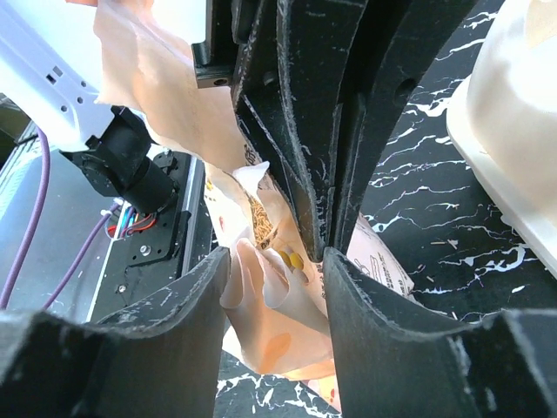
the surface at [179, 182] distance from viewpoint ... 485 mm.
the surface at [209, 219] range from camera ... 445 mm.
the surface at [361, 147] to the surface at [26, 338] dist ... 106 mm.
